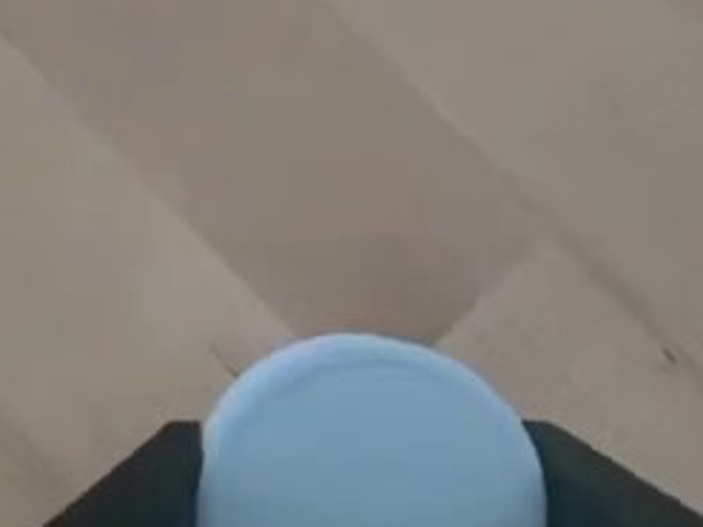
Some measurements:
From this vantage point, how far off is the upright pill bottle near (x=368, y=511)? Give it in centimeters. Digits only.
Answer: 8.9
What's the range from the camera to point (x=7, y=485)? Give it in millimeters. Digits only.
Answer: 157
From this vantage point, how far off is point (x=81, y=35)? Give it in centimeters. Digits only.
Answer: 17.4
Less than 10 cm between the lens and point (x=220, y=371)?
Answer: No.
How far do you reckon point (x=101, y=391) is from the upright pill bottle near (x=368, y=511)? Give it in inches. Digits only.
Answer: 3.4
